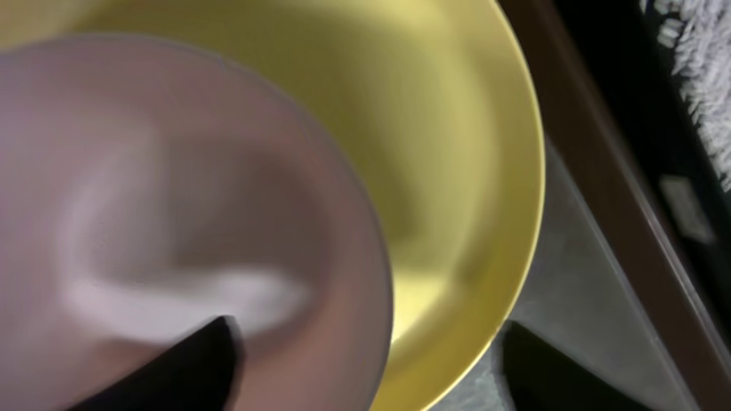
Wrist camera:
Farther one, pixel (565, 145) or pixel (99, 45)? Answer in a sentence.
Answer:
For pixel (565, 145) versus pixel (99, 45), the deeper object is pixel (565, 145).
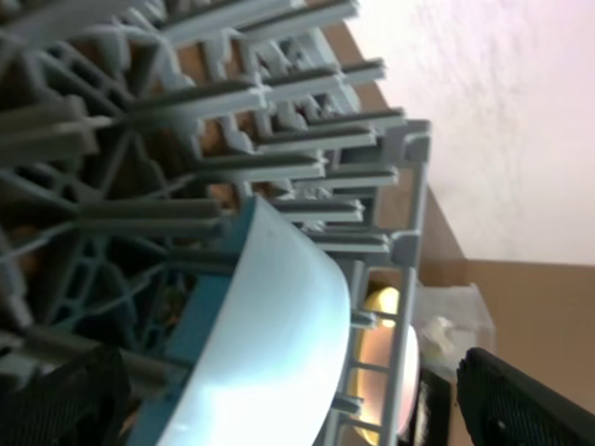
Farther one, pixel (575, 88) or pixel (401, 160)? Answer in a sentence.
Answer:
For pixel (575, 88) versus pixel (401, 160), the deeper object is pixel (575, 88).
